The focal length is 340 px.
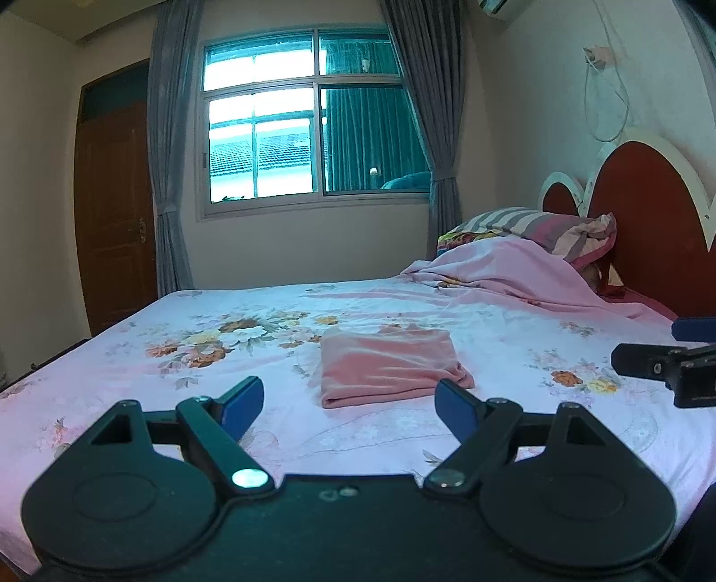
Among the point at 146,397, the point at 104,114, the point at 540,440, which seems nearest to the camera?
the point at 540,440

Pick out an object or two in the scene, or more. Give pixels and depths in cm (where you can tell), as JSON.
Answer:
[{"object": "floral bed sheet", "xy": [233, 340], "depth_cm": 78.9}, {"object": "red headboard", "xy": [650, 210]}, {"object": "wooden door", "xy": [114, 215], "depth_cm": 191.2}, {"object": "window", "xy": [308, 124]}, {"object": "crumpled pink blanket", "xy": [507, 273], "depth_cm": 98.8}, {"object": "small pink garment", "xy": [387, 364], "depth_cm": 56.3}]

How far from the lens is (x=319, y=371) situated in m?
0.608

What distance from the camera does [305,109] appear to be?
2.098m

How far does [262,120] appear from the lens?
2.080m

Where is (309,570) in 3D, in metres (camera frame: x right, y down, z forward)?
(-0.007, 0.041, 0.036)

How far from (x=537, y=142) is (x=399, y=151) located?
39.41 inches

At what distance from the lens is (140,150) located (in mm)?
1847

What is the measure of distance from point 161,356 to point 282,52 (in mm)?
2335

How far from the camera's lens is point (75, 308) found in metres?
1.931

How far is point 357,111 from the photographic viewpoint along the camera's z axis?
2.143 metres

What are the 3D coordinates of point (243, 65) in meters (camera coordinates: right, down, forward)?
(-0.837, -1.697, 1.971)

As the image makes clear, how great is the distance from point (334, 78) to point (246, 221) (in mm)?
1206

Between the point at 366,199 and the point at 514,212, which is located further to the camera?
the point at 366,199

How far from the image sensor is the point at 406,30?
72.36 inches

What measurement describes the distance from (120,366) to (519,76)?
2275mm

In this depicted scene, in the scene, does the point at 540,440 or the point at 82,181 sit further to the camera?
the point at 82,181

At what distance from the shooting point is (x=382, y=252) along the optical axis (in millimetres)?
2191
